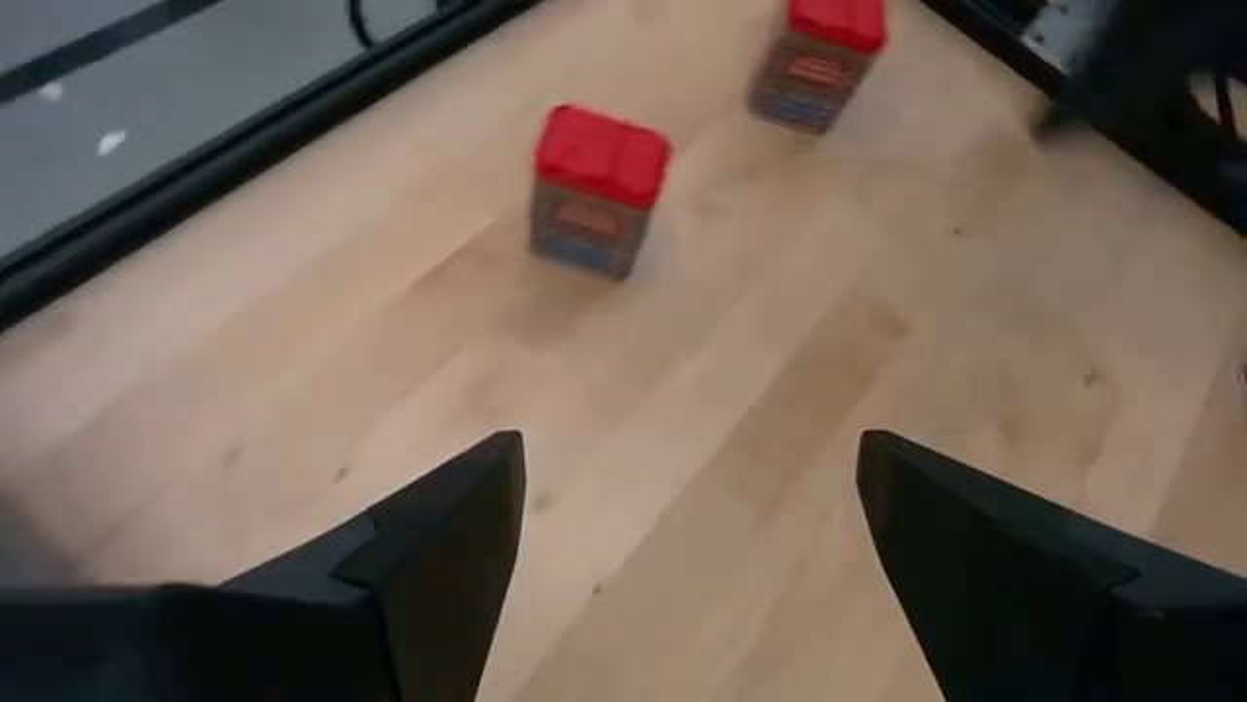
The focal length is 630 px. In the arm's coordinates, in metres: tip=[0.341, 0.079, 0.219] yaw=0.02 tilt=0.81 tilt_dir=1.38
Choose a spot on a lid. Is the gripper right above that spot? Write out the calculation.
Lid: at (604, 156)
Going straight down, the gripper lands at: (552, 586)
Offset right in the image ≈ 0.006 m
Offset up in the image ≈ 0.193 m
Image right, in the arm's axes = (cos(yaw), sin(yaw)) = (cos(0.02), sin(0.02)) = (1.000, 0.020)
Image up, in the arm's axes = (-sin(yaw), cos(yaw)) = (-0.020, 1.000)
Move = offset right * image right + offset up * image up = 0.006 * (1.000, 0.020) + 0.193 * (-0.020, 1.000) = (0.002, 0.193) m
Goal = tip + move = (0.341, 0.079) + (0.002, 0.193) = (0.343, 0.272) m
Distance to move = sqrt(0.002^2 + 0.193^2) = 0.193 m
Lined up (within 0.02 m)? 0.193 >= 0.02, so no
